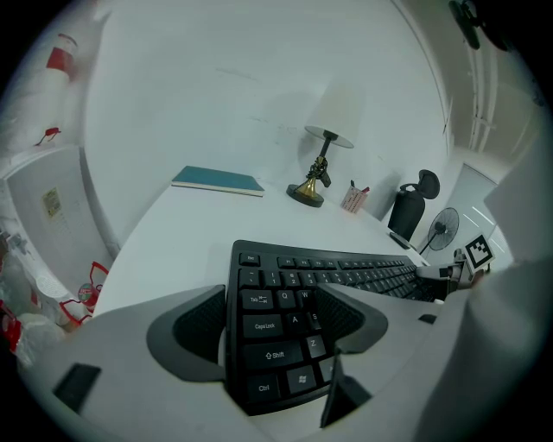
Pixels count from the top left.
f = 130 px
Report the depth value at the letter keys located at x=284, y=297. Report lengths in cm.
Answer:
9.4 centimeters
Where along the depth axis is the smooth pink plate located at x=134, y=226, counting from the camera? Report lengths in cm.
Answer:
No smooth pink plate in view
Tell which is farther away: pixel x=187, y=232 or pixel x=339, y=160.
Answer:
Pixel x=339, y=160
What's the distance between pixel x=232, y=141 and pixel x=374, y=255? Report lengths in cm.
Answer:
43.3 centimeters
